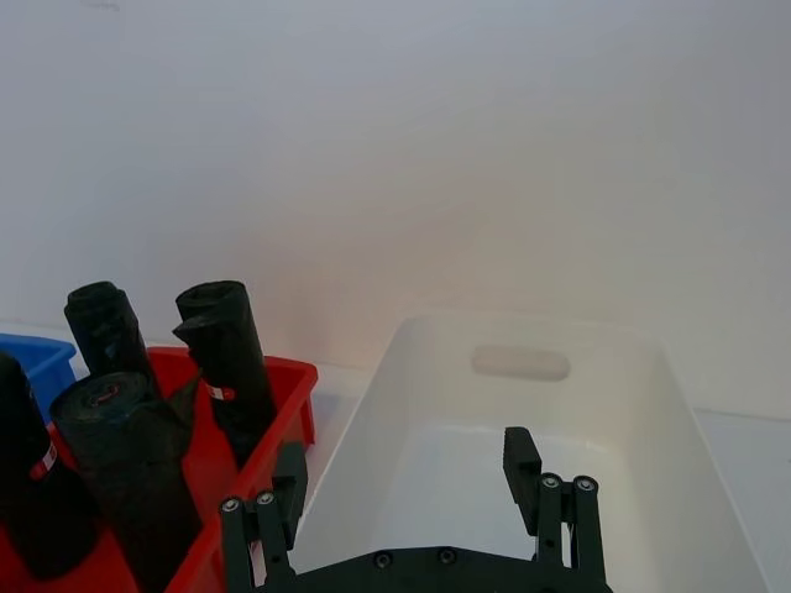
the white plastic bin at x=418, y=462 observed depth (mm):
404
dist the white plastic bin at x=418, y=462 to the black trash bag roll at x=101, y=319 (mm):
265
